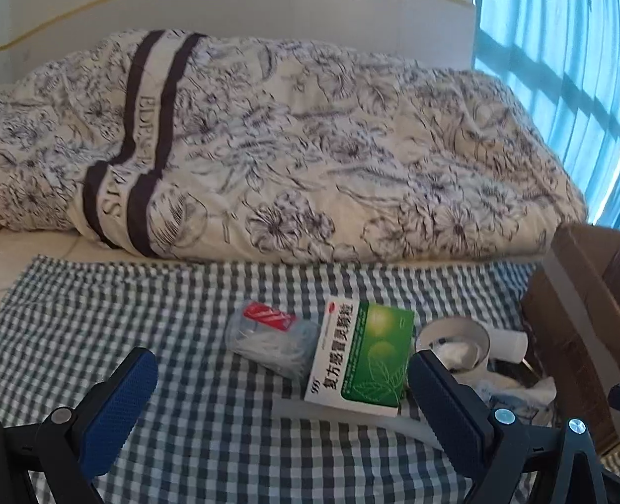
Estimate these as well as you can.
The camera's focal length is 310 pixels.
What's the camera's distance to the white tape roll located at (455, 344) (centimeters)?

Depth: 29cm.

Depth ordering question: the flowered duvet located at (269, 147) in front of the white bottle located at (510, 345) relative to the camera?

no

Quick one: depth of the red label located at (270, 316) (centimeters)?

Looks like 30cm.

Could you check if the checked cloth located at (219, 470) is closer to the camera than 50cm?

yes

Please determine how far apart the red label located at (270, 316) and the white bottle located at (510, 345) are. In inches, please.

Straight line: 10in.

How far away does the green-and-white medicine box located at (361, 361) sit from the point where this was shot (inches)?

Approximately 9in.

